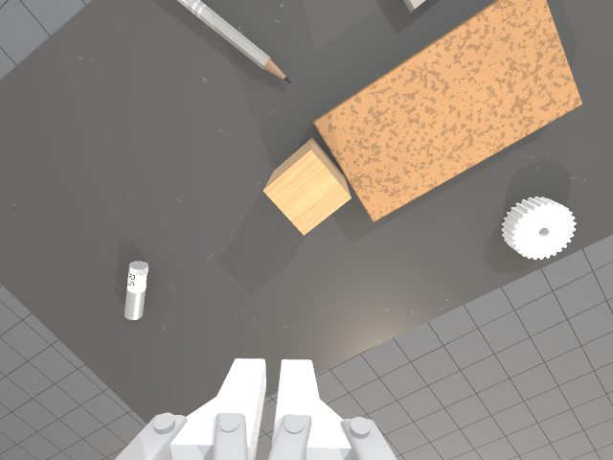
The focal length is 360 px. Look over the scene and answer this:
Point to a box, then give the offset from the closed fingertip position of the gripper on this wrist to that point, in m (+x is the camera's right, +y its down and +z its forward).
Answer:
(451, 104), offset (0.103, -0.123, 0.120)

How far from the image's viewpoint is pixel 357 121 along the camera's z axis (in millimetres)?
232

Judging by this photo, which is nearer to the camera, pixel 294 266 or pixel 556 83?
pixel 556 83

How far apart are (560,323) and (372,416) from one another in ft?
0.630

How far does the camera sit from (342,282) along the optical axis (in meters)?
0.298

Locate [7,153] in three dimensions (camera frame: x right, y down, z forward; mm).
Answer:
(-225, -57, 267)

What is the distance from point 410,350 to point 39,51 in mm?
368

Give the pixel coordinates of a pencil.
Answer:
[233,36]

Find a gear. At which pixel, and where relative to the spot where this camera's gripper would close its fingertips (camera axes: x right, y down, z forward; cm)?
[538,227], offset (17.9, -4.5, 15.1)

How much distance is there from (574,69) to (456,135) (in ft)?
0.298

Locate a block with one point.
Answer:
[307, 187]

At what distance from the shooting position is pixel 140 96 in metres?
0.249

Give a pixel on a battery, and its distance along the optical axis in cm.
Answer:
[136, 289], 29.0 cm

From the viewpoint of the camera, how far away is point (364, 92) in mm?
226

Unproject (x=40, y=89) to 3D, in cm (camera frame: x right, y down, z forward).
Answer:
(-18.7, -9.9, 25.0)

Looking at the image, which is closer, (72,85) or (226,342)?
(72,85)

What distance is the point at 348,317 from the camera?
31.1 cm

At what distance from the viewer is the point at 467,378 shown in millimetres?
332

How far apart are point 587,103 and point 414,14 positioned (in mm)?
135

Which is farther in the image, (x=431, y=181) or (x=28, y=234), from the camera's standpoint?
(x=28, y=234)

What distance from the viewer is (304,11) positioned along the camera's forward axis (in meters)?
0.228

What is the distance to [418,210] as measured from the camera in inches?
10.78
